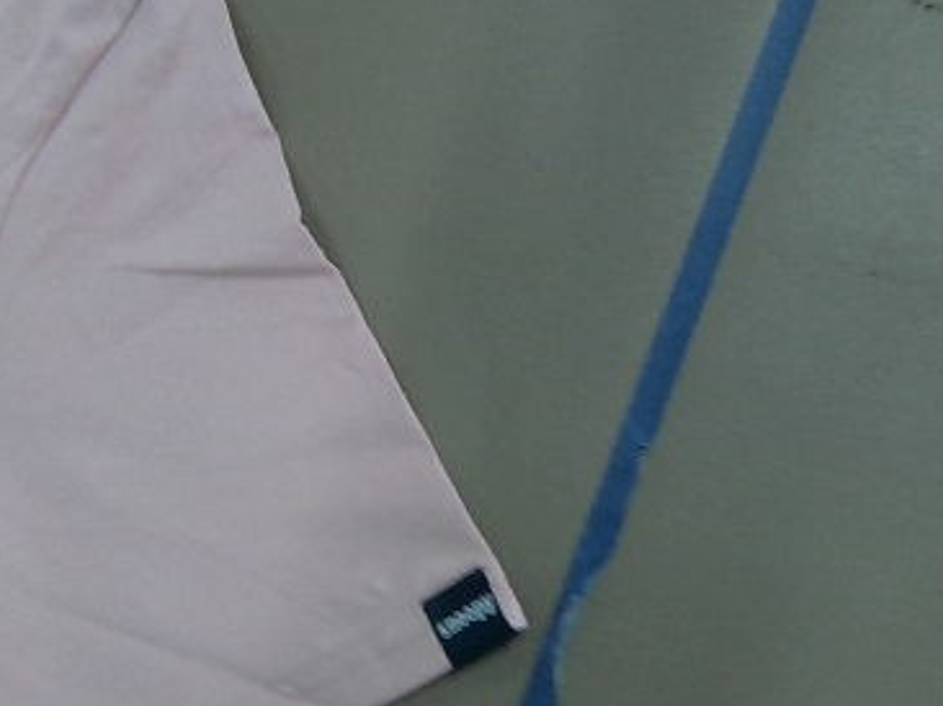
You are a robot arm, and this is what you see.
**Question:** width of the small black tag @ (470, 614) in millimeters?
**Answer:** 19 mm

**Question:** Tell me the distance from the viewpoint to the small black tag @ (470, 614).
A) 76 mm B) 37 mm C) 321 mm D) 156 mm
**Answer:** C)

